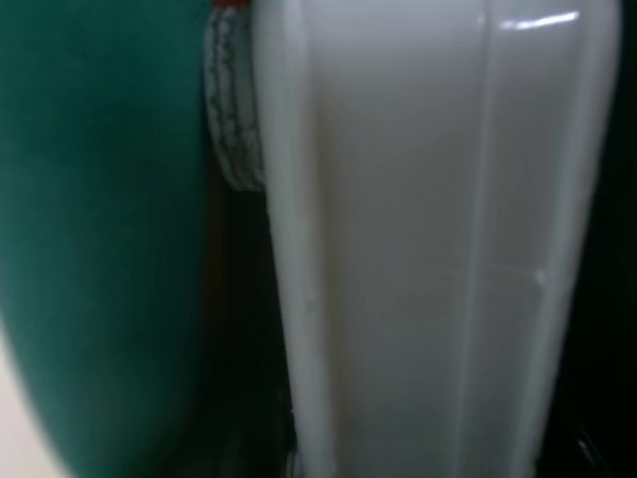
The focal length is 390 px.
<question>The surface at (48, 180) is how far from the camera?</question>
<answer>5.2 cm.</answer>
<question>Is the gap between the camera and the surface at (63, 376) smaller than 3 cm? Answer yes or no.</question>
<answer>No.</answer>
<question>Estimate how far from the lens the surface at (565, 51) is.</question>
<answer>5.4 cm.</answer>
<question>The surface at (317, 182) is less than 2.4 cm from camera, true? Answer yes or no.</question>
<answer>No.</answer>
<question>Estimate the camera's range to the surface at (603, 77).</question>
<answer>5.5 cm.</answer>
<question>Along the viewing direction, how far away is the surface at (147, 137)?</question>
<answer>5.5 cm.</answer>
